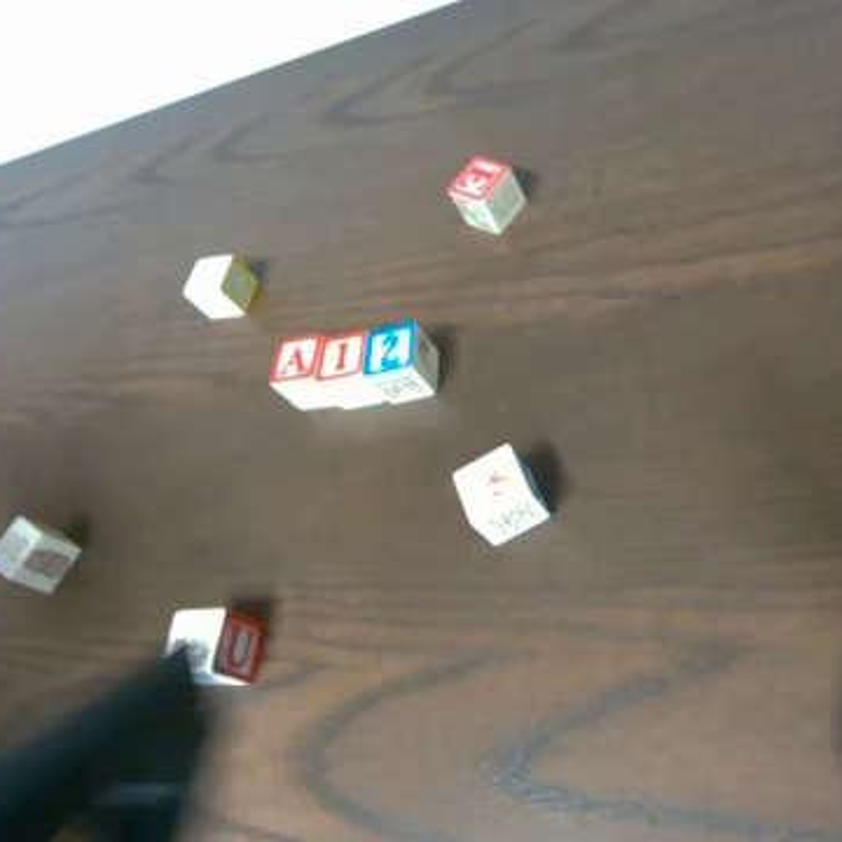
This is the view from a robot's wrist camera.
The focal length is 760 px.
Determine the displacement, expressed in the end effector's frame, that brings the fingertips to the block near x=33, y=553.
left by 0.283m, then down by 0.178m, then forward by 0.286m

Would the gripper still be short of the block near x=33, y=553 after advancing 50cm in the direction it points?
no

